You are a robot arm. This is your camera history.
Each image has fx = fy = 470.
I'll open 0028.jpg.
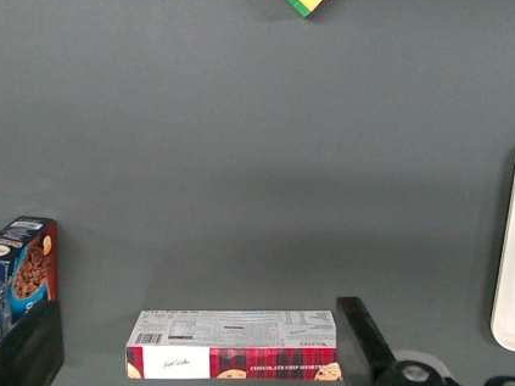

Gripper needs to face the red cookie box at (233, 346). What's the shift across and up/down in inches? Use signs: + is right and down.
[+0.7, +8.5]
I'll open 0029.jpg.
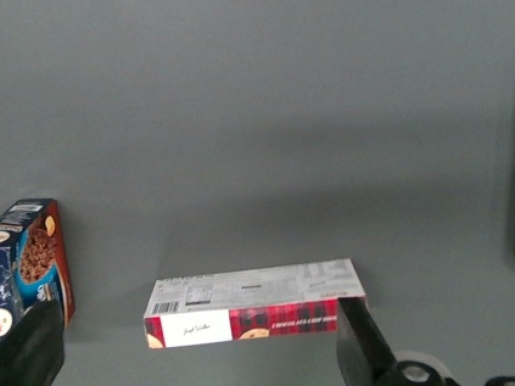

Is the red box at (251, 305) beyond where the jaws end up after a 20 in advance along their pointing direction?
nope
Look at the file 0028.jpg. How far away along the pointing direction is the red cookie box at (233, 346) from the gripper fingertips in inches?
12.3
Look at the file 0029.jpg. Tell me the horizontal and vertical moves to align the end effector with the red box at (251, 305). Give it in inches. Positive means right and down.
[+1.4, +6.5]
